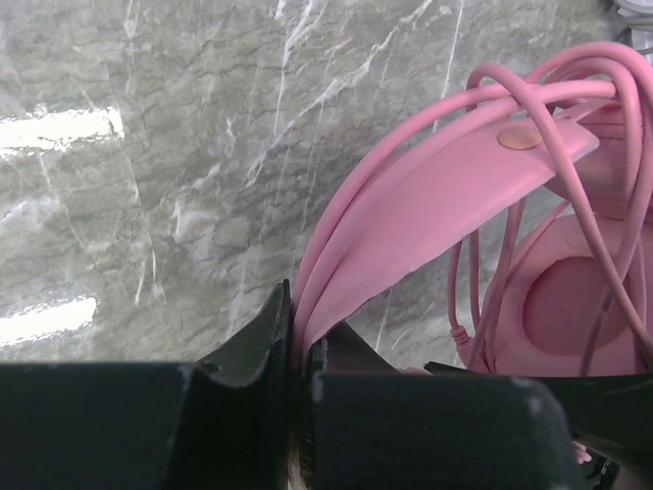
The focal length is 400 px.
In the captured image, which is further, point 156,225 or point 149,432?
point 156,225

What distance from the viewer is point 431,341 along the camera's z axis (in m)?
0.301

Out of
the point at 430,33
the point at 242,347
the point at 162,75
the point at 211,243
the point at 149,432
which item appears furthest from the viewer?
the point at 430,33

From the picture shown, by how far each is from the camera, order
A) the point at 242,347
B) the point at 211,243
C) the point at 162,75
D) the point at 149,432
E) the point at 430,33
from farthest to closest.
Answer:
the point at 430,33 → the point at 211,243 → the point at 162,75 → the point at 242,347 → the point at 149,432

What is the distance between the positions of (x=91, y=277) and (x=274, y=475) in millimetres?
170

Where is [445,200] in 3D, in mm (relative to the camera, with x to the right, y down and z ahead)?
(28, -11, 94)

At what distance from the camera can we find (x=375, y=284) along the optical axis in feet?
0.308

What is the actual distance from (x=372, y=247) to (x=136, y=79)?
16.2 centimetres

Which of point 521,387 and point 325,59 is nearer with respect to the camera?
point 521,387

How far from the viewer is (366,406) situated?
0.109 ft

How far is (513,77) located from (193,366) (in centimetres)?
10.4

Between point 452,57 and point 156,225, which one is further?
point 452,57

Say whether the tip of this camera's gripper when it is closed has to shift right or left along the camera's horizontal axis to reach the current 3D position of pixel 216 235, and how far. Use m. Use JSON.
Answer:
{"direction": "left", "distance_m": 0.055}

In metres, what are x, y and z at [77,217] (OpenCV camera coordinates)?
(-0.122, -0.015, 0.195)

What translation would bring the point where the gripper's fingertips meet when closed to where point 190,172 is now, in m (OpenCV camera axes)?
(-0.065, -0.058, 0.061)

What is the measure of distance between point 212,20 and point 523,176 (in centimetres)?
17.6

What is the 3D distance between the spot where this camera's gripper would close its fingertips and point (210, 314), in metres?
0.104

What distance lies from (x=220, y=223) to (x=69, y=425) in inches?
7.72

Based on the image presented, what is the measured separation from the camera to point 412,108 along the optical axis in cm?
25.3

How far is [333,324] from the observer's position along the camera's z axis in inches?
3.78

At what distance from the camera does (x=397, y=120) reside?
251 mm

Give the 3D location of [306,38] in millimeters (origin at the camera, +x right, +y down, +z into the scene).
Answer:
(-10, -115, 219)

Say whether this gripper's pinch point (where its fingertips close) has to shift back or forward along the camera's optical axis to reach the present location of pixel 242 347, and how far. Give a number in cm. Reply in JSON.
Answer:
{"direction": "back", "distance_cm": 6.1}

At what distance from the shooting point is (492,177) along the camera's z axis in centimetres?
9.5

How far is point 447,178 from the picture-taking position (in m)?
0.097

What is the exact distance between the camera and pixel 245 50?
0.208 meters

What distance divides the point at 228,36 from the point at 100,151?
0.086m
